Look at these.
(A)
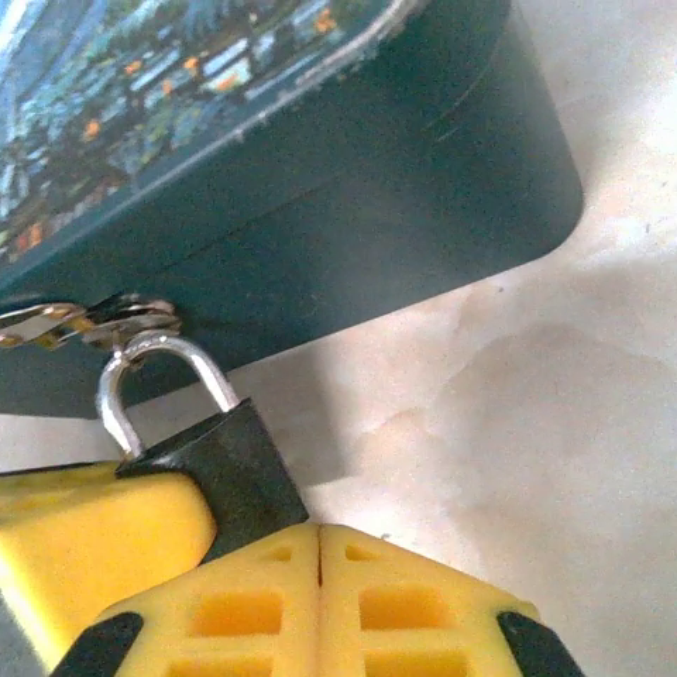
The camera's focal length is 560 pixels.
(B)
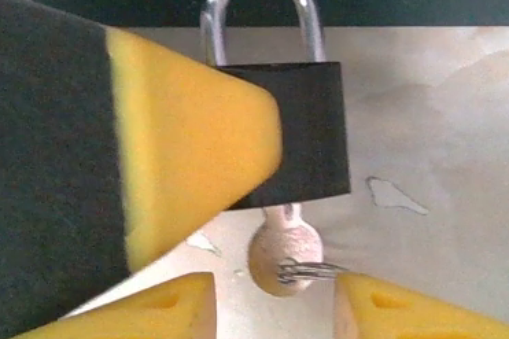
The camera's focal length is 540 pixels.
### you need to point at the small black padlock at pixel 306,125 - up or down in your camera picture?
up

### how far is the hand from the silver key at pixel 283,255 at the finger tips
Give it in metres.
0.021 metres

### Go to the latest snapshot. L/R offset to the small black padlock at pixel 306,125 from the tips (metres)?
0.006 metres right

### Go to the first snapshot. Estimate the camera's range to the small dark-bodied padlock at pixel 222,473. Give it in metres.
0.109 metres

